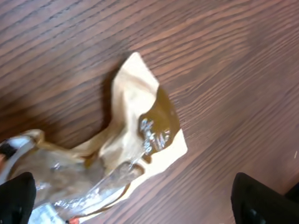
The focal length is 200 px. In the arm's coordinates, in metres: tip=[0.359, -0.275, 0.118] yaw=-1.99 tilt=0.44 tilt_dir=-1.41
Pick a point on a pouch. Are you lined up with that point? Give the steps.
Pouch: at (118, 146)
Going straight down, the gripper lands at: (84, 120)
Offset right in the image ≈ 0.023 m
Offset up in the image ≈ -0.017 m
Image right, in the arm's axes = (cos(yaw), sin(yaw)) = (cos(-1.99), sin(-1.99)) = (-0.407, -0.913)
Image up, in the arm's axes = (-sin(yaw), cos(yaw)) = (0.913, -0.407)
Move = offset right × image right + offset up × image up = 0.023 × (-0.407, -0.913) + (-0.017) × (0.913, -0.407) = (-0.025, -0.014) m
New position = tip + move = (0.359, -0.275) + (-0.025, -0.014) = (0.334, -0.289) m
Length of the move = √((-0.025)² + (-0.014)²) = 0.029 m
Lined up (within 0.02 m)? 0.029 ≥ 0.02, so no
